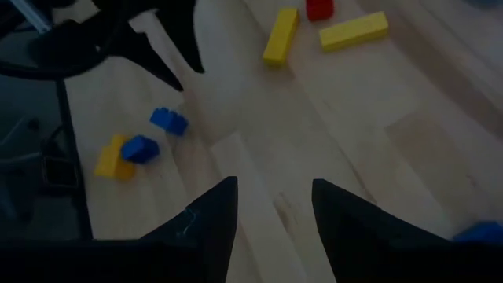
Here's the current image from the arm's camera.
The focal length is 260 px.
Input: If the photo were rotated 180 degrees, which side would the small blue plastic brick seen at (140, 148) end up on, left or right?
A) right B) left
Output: A
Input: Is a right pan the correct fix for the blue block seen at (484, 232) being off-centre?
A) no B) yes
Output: B
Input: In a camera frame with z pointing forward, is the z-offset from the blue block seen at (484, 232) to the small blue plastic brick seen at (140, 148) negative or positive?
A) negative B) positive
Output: B
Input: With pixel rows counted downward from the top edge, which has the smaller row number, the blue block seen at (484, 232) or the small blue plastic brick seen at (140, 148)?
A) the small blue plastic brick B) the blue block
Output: A
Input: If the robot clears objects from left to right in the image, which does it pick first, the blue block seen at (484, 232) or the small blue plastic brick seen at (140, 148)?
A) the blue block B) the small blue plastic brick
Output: B
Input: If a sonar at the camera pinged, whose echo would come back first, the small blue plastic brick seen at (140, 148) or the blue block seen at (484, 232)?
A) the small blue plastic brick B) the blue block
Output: B
